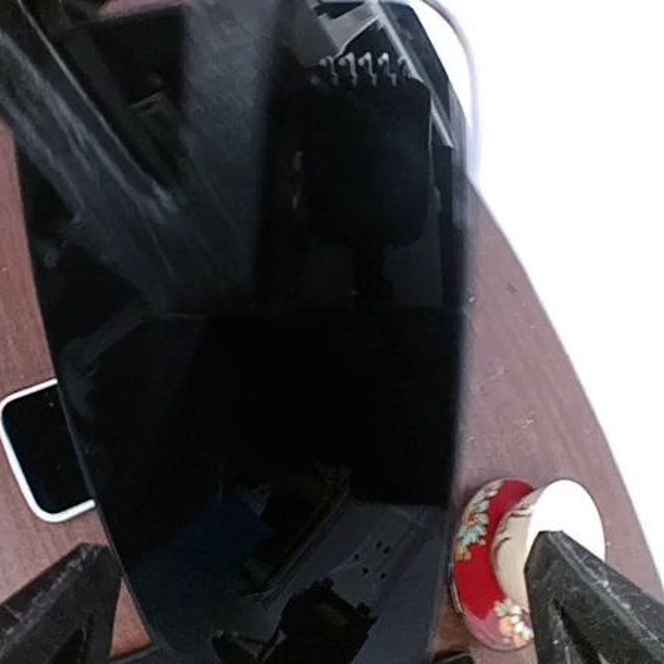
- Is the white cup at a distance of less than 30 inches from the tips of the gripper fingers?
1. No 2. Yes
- 2. Yes
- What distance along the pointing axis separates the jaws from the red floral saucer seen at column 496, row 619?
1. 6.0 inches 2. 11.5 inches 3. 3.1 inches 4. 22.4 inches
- 1. 6.0 inches
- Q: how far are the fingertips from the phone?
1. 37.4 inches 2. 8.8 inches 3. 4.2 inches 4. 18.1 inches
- 2. 8.8 inches
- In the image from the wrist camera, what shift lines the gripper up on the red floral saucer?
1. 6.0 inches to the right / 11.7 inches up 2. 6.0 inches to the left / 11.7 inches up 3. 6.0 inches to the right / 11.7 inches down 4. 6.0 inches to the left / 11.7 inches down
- 3. 6.0 inches to the right / 11.7 inches down
